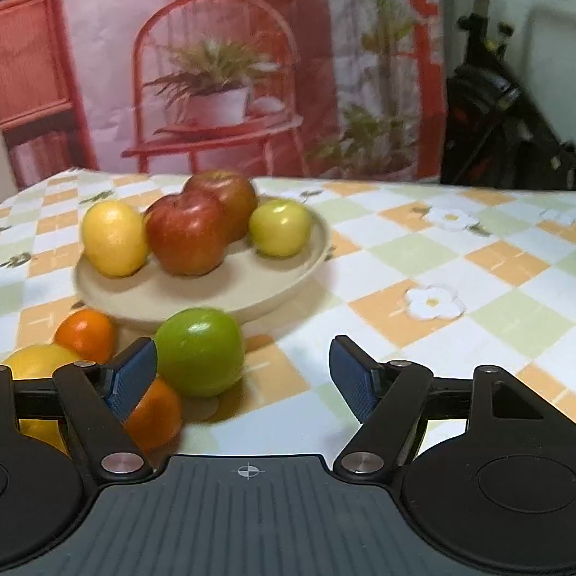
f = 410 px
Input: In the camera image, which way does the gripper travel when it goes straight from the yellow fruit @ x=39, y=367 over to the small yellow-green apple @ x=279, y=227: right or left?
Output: right
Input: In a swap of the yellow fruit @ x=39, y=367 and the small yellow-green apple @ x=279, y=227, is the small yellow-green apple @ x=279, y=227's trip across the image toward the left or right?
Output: left
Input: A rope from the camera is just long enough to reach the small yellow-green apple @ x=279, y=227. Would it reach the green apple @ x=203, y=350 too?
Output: yes
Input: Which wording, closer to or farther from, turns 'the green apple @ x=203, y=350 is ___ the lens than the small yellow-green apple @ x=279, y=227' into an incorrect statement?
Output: farther from
